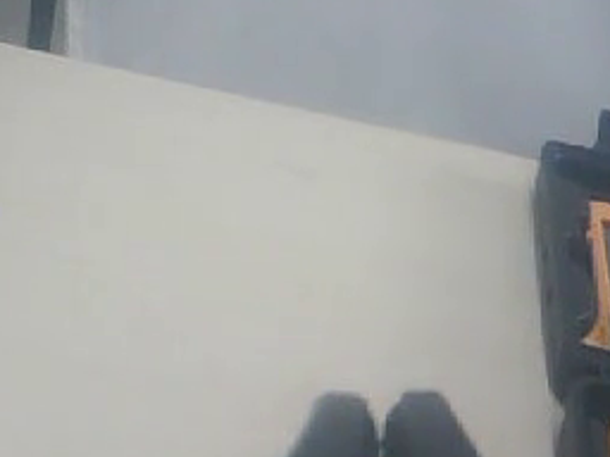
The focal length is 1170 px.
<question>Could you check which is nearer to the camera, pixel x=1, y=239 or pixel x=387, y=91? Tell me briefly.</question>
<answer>I'd say pixel x=1, y=239.</answer>
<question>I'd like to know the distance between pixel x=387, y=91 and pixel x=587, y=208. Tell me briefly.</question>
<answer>About 20.4 centimeters apart.</answer>
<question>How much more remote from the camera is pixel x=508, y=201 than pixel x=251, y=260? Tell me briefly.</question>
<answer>9.4 centimeters, approximately.</answer>
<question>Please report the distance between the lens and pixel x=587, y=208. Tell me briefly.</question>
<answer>Around 55.6 centimeters.</answer>
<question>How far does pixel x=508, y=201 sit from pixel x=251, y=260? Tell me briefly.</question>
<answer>Somewhere around 16.2 centimeters.</answer>
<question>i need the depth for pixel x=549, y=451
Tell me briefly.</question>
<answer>44.1 centimeters.</answer>
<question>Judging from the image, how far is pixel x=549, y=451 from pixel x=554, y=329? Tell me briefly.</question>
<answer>Straight line: 5.7 centimeters.</answer>
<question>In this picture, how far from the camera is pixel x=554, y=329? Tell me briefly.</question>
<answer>47.8 centimeters.</answer>
